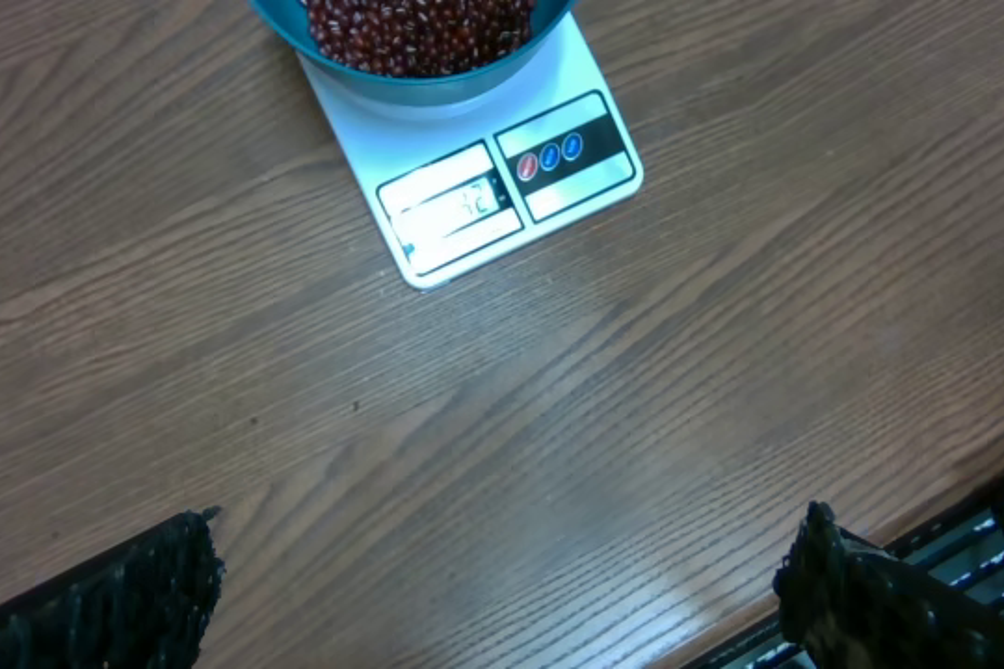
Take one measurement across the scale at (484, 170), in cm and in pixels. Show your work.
Physical span ~ 15.3 cm
Edge pixels: (355, 178), (598, 65)
Span in pixels = sqrt((598 - 355)**2 + (178 - 65)**2) = 268 px
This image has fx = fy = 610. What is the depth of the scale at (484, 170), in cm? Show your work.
Depth = focal length * physical span / span in pixels = 610 * 15.3 / 268 = 34.8 cm
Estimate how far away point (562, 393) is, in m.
0.35
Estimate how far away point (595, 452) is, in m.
0.35
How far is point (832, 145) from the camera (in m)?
0.38
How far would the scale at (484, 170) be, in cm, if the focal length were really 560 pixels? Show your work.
Depth = focal length * physical span / span in pixels = 560 * 15.3 / 268 = 32.0 cm
